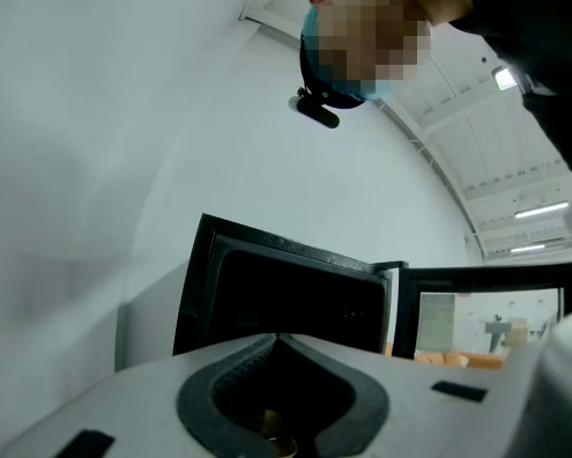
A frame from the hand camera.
camera to the point at (230,182) distance pls
(Unit: centimetres) Roughly is fine. Don't use digits.

fifty-six centimetres

From this vantage point, how far off is the point at (200,295) in centimetres? Roughly is fine. Don't use digits.

sixteen centimetres

How far is the point at (269,219) from where the picture was taken in centimetres? Roughly is fine. Don't use digits.

sixty centimetres

What's the distance between the point at (200,295) and the point at (230,182) in centimetres? Roughly is fine. Don't use digits.

forty-seven centimetres

In three-dimensional space, how far apart are the point at (125,201) and the point at (173,149) in centimetres? Roughly is fine. Don't use digits.

twenty-three centimetres

How much further from the lens than the point at (125,201) is the point at (386,172) in centimetres? Roughly is fine. Don't use digits.

seventy centimetres

